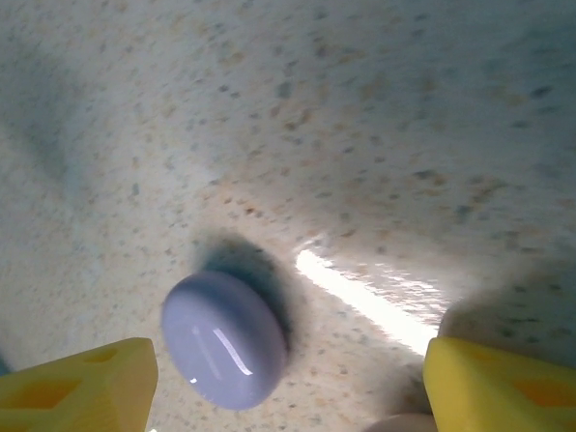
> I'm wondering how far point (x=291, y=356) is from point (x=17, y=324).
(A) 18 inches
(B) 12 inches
(B)
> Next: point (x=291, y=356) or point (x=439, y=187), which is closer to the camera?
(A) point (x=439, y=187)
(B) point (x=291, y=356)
(A)
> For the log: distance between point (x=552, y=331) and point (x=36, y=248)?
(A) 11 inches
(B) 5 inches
(A)
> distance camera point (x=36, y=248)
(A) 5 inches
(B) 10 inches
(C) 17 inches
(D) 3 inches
(B)
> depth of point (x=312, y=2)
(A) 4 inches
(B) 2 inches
(A)
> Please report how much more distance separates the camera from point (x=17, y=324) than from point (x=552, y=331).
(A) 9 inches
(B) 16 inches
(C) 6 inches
(A)
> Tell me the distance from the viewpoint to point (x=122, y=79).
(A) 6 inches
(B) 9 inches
(A)
